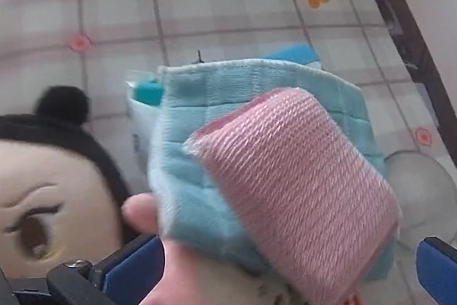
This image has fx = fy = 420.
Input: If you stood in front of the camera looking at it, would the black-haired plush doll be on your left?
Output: no
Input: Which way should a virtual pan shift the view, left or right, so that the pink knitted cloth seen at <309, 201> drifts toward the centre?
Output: right
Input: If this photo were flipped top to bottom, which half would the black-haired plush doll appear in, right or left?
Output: left
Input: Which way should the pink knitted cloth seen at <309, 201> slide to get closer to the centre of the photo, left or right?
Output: left
